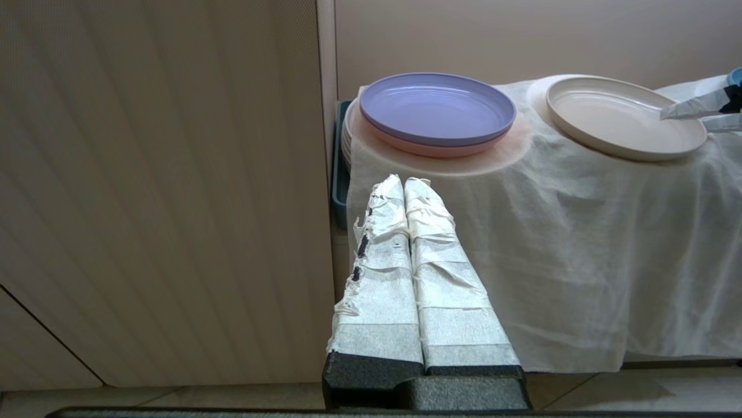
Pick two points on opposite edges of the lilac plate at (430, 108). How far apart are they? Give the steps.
Physical size ≈ 19.8 cm
Opposite edges: (360, 103), (515, 115)
Size in pixels = √((515 - 360)² + (115 - 103)²) = 155 px
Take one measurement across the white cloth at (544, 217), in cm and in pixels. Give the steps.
Physical size ≈ 43.0 cm
Opposite edges: (544, 79), (544, 370)
Size in pixels = 370 - 79 = 291 px
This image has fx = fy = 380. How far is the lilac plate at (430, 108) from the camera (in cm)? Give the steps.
Depth = focal length × physical size / size in pixels = 380 × 19.8 / 155 = 48.5 cm
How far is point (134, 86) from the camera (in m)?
0.30
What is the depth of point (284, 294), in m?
0.49
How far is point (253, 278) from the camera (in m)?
0.47
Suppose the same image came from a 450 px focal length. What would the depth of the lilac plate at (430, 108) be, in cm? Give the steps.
Depth = focal length × physical size / size in pixels = 450 × 19.8 / 155 = 57.5 cm
